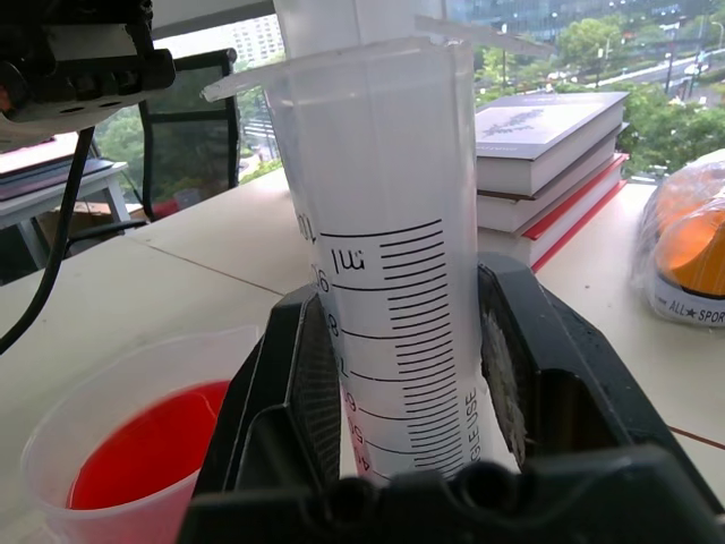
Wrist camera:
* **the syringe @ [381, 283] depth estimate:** 7.8 centimeters
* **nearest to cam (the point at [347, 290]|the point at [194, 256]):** the point at [347, 290]
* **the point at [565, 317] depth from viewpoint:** 6.9 centimeters
